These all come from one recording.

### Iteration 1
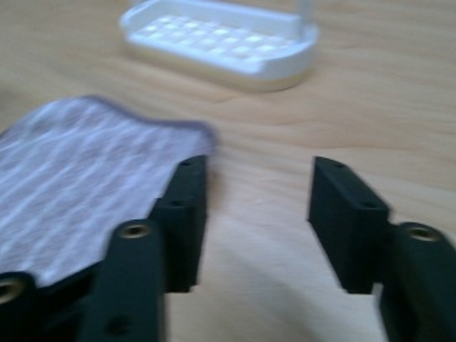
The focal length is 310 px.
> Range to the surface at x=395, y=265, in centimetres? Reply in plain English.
6.4 cm.

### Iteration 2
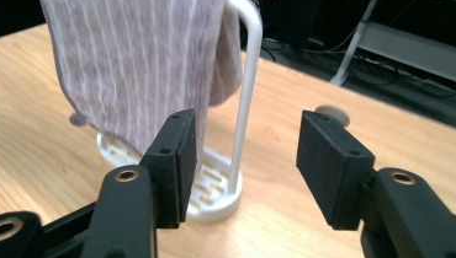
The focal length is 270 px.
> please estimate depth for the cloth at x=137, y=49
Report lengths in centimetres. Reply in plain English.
18.5 cm.
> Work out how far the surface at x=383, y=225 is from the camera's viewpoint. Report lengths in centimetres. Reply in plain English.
The surface at x=383, y=225 sits about 6.6 cm away.
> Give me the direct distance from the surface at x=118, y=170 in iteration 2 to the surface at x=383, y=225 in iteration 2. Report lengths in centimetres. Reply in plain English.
Somewhere around 6.8 cm.
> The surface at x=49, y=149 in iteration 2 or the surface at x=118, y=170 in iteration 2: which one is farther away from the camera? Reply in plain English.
The farther one is the surface at x=49, y=149 in iteration 2.
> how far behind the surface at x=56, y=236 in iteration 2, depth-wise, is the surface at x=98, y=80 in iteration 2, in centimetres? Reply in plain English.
The surface at x=98, y=80 in iteration 2 sits 15.4 cm further back.
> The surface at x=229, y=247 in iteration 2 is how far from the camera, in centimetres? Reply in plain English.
I'd estimate 23.5 cm.
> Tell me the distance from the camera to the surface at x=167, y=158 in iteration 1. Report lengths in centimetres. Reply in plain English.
Its depth is about 15.8 cm.
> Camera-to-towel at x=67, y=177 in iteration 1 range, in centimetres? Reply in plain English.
About 16.9 cm.
